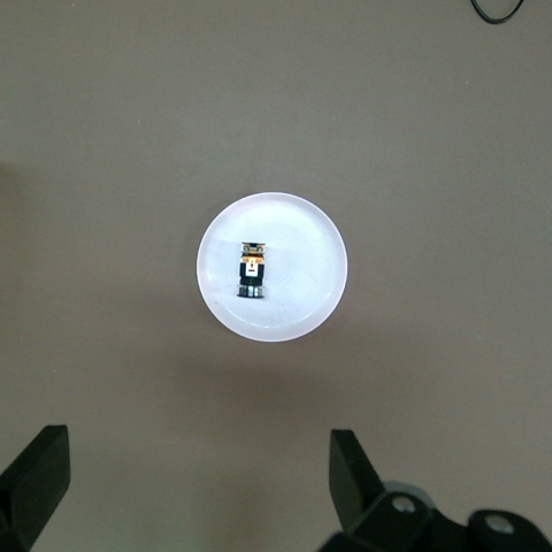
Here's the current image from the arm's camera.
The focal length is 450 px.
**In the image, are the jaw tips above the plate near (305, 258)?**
no

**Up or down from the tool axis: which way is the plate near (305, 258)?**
up

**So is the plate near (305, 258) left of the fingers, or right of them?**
right

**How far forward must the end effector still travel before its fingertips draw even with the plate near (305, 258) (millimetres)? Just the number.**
393

